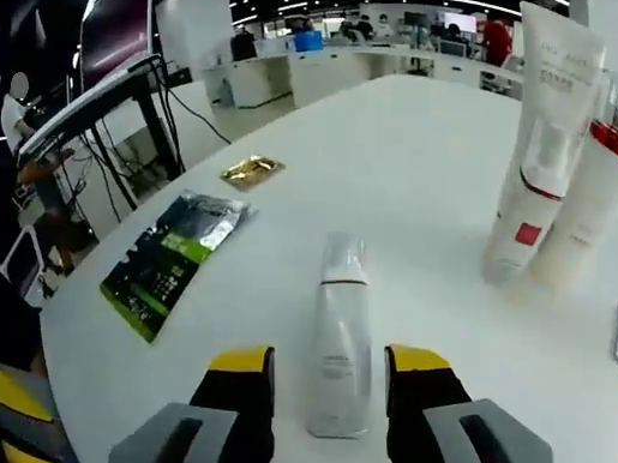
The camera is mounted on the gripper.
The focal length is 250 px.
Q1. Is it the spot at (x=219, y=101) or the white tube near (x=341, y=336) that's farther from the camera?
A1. The spot at (x=219, y=101).

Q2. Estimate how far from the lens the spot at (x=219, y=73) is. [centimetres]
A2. About 324.4 centimetres.

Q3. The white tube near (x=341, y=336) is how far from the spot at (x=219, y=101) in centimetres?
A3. About 443.3 centimetres.

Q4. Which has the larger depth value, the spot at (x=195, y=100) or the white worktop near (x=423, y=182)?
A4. The spot at (x=195, y=100).

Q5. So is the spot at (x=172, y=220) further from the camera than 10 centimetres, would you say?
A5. Yes.

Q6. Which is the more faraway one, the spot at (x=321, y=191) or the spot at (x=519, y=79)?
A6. The spot at (x=519, y=79).

